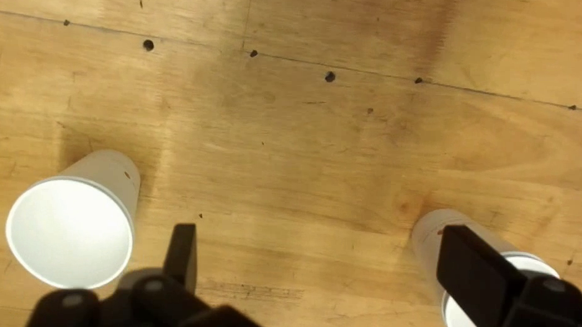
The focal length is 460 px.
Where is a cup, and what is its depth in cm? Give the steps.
Position in the image: (71, 231)
Endpoints: (56, 176), (112, 279)
Size in the image = √((112 - 56)² + (279 - 176)²) = 117 px
Real size ≈ 8.6 cm
Depth = focal length × real size / size in the image = 460 × 8.6 / 117 = 33.8 cm
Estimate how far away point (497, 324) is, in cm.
12.7
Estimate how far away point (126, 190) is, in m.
0.357
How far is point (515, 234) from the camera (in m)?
0.455
